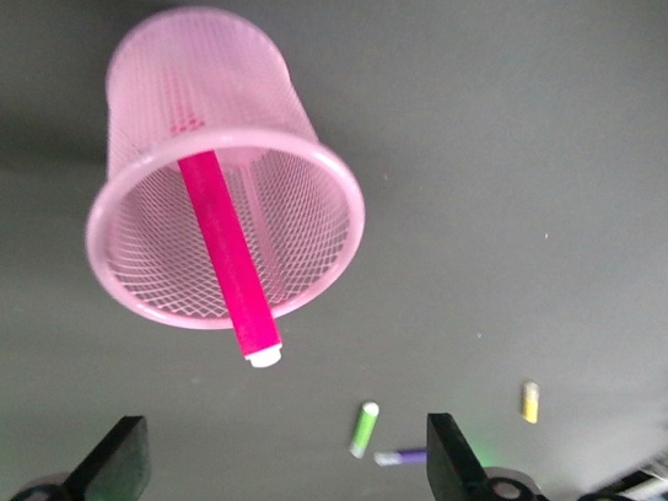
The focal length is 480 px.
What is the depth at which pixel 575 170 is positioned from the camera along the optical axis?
329 millimetres

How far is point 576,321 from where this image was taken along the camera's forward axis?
51.4 centimetres

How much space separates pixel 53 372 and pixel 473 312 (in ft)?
1.11

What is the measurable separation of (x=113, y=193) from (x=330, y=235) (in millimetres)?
79

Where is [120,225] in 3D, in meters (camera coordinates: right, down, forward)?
(-0.071, -0.008, 0.156)

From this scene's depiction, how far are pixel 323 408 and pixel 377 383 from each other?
0.06 m

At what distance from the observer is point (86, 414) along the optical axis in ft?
1.21

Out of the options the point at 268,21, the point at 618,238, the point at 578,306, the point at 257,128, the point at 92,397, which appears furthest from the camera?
the point at 578,306

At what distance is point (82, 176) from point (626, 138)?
33.0cm

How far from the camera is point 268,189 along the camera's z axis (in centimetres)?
21.8

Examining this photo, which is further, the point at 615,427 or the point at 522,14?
the point at 615,427

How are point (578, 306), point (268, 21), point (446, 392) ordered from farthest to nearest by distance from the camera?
point (446, 392) → point (578, 306) → point (268, 21)

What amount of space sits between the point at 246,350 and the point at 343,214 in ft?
0.19

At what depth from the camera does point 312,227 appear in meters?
0.19

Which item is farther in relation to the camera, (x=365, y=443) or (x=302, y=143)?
(x=365, y=443)

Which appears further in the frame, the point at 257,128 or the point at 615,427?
the point at 615,427

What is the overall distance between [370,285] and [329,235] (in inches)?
7.14

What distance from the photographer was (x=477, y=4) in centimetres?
22.2

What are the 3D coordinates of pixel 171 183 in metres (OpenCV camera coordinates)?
(-0.074, -0.030, 0.214)

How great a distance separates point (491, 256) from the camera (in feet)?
1.23

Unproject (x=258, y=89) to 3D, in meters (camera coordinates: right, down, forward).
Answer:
(-0.024, -0.051, 0.152)

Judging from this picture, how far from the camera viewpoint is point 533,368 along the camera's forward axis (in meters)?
0.58

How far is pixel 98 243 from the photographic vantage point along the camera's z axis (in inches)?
5.31
